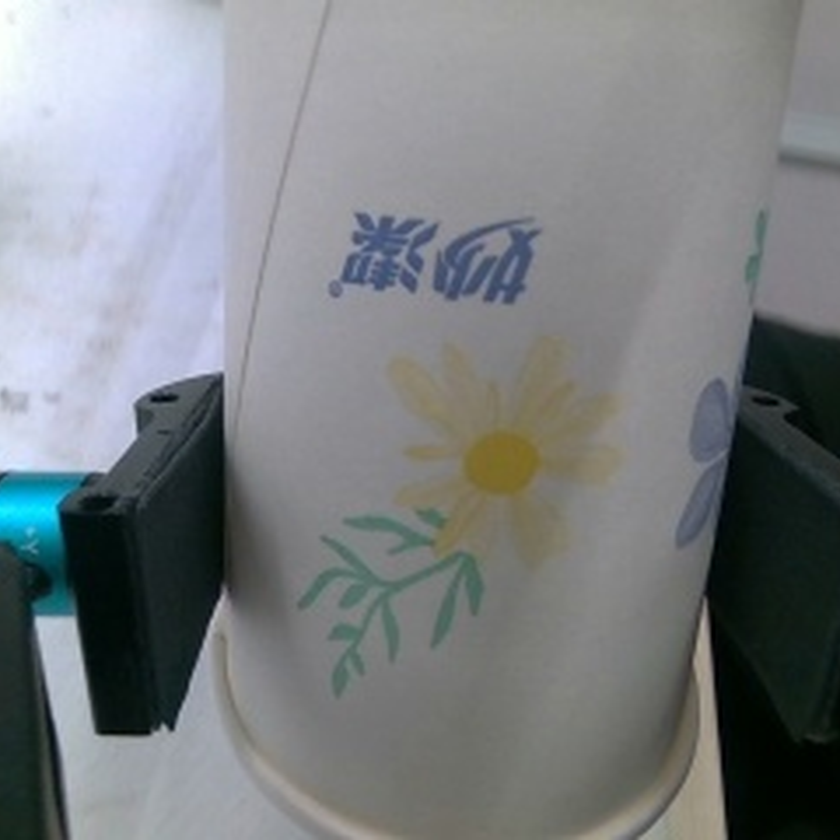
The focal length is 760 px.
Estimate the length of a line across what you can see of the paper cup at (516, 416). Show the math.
True span ≈ 4.6 cm
Endpoints: (229, 412), (730, 420)
Span in pixels = √((730 − 229)² + (420 − 412)²) = 501 px
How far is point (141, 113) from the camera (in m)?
0.250
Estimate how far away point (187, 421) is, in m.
0.082
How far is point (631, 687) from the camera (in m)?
0.071
